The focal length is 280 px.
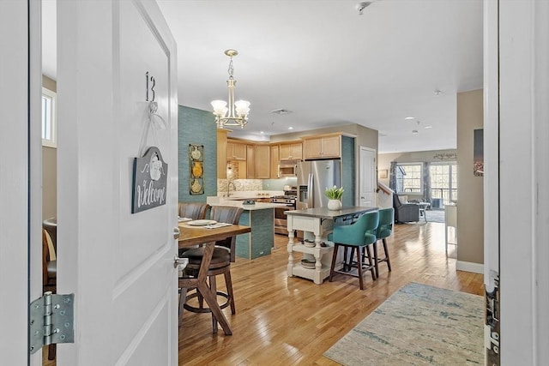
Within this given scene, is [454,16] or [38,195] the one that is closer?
[38,195]

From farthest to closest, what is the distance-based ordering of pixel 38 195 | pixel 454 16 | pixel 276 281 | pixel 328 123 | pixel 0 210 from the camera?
pixel 328 123
pixel 276 281
pixel 454 16
pixel 38 195
pixel 0 210

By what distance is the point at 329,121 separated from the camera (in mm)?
5984

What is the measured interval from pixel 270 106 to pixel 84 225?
4.45 meters

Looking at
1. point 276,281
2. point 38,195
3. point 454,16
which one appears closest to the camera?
point 38,195

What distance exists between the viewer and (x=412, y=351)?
2.11 metres

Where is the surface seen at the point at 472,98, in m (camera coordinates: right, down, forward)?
(2.79, -1.20, 3.96)

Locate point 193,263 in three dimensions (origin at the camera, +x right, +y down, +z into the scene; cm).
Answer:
(-67, 67, 232)

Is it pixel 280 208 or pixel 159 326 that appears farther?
pixel 280 208

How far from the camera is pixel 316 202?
602 centimetres

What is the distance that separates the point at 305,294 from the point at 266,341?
3.35 ft

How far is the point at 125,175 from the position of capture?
0.81 m

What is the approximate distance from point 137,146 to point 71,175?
34cm

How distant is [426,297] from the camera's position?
10.1ft

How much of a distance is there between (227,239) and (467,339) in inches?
87.9

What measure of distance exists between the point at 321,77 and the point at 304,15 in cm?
137

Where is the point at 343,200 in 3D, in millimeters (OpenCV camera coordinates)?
(1501, 373, 6105)

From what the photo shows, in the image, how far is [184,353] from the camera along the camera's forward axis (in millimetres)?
2057

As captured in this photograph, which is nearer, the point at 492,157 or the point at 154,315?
the point at 492,157

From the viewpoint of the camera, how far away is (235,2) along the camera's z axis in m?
2.01

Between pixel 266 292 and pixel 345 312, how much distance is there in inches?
36.4

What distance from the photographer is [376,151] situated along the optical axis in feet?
23.0

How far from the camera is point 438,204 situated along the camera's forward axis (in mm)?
11883
